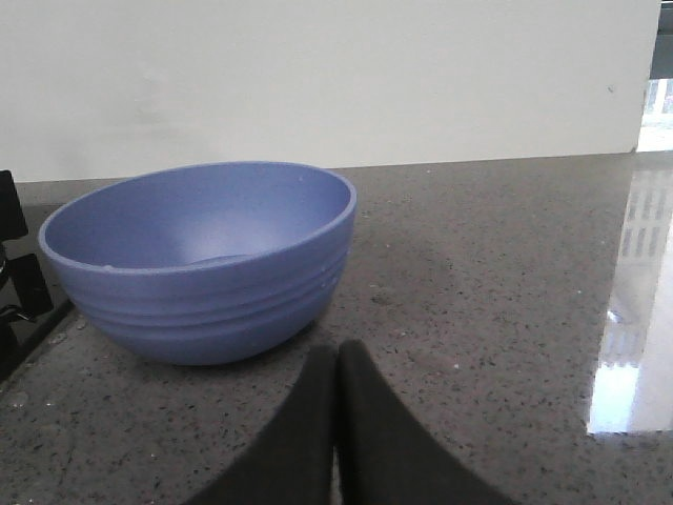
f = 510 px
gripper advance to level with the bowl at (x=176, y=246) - 19.8 cm
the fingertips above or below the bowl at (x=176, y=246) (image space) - below
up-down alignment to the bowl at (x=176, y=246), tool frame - 4.3 cm down
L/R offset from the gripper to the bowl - 9.9 cm to the left
